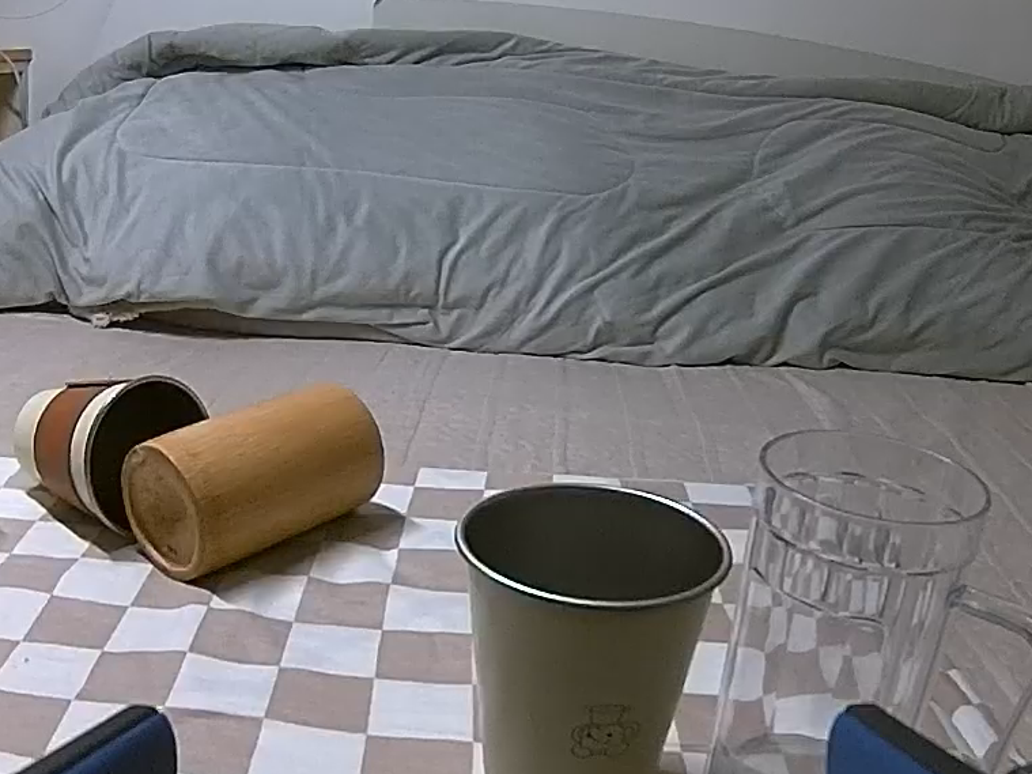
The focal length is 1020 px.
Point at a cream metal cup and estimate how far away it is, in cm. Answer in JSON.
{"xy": [585, 661], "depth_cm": 27.7}
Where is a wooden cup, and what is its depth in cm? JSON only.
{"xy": [259, 478], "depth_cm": 45.7}
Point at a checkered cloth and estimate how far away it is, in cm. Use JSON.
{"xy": [286, 688], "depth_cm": 38.6}
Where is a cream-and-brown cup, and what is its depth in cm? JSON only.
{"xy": [102, 437], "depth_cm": 46.3}
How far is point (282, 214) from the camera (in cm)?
109.7
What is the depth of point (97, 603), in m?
0.433
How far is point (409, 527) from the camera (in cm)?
52.6
